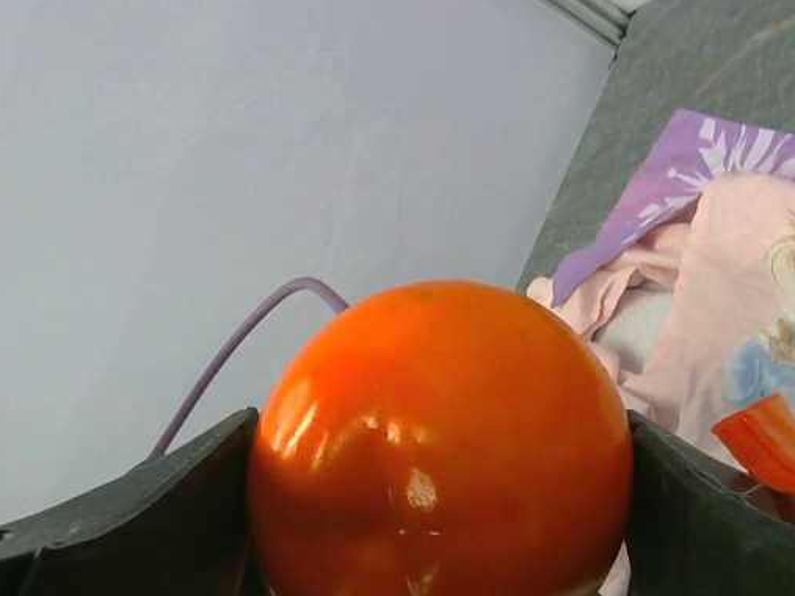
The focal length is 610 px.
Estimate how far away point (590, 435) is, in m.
0.109
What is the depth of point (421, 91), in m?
0.718
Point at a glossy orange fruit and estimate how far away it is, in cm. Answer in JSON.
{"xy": [439, 482], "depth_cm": 10.0}
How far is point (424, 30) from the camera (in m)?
0.707
